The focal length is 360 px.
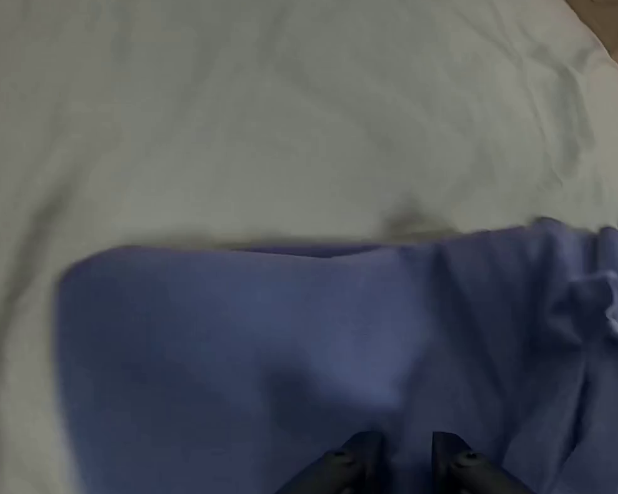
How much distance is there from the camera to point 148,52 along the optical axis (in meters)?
0.169

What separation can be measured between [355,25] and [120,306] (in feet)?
0.722

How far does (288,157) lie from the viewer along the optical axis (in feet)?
0.535

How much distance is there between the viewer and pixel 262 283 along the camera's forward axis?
0.132m

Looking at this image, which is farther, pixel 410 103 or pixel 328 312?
pixel 410 103

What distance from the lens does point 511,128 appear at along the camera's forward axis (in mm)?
221

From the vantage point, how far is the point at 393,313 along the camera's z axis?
13.9 cm

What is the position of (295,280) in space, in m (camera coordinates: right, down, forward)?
(-0.005, 0.013, 0.135)

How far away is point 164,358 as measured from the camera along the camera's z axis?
117 millimetres

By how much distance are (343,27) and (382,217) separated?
0.145 m

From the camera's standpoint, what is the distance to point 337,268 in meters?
0.140

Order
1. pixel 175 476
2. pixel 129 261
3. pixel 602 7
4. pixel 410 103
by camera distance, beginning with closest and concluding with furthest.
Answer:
pixel 175 476 → pixel 129 261 → pixel 410 103 → pixel 602 7

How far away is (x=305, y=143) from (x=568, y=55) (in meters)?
0.416

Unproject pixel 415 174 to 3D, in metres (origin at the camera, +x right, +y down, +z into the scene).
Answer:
(0.054, -0.039, 0.178)

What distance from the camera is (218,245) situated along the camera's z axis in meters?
0.140

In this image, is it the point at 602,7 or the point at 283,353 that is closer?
the point at 283,353

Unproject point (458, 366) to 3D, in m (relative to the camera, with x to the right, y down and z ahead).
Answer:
(0.063, 0.052, 0.136)

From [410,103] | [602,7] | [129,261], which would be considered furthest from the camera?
[602,7]

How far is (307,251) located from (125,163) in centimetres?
9.0

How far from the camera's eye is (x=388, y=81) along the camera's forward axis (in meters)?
0.203

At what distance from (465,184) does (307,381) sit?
13.7 centimetres

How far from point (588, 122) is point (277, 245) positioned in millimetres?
322
